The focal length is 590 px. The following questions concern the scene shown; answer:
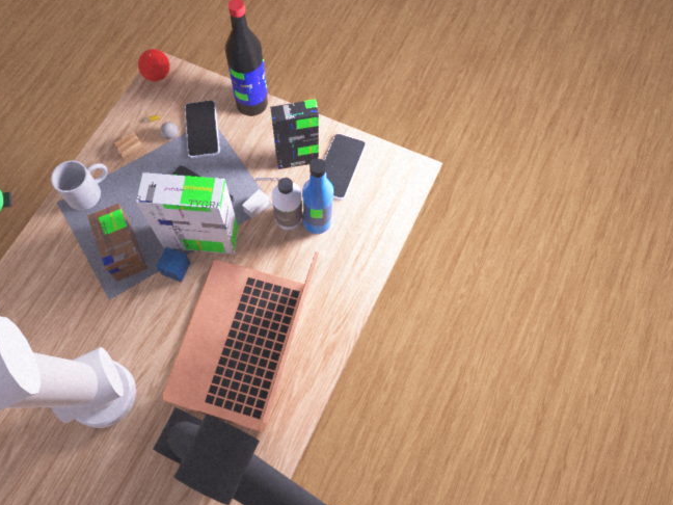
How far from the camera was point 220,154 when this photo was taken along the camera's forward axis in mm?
1332

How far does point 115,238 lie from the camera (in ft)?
3.81

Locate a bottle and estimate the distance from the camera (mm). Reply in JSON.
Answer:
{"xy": [245, 63], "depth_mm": 1210}

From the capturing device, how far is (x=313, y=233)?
1.26 metres

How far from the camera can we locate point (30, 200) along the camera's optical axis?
2.14m

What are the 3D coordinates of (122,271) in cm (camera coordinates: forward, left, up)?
(118.0, 43.8, -3.9)

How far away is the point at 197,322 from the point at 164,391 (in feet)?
0.48

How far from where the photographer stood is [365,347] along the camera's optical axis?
1.97 meters

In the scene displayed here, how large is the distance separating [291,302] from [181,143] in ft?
1.53

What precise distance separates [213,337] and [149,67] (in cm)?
65.7

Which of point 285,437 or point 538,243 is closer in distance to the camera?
point 285,437

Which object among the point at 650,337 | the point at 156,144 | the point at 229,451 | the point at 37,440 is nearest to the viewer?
the point at 229,451

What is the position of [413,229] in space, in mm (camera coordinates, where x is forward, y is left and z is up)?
(2145, -273, 83)

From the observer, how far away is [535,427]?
1896mm

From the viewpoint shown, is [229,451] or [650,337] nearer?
[229,451]

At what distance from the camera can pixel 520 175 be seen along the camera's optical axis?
2.24m

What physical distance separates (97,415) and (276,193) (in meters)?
0.54

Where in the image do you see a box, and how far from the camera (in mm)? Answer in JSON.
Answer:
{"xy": [295, 133], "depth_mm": 1206}

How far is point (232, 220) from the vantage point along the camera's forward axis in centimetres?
118.1
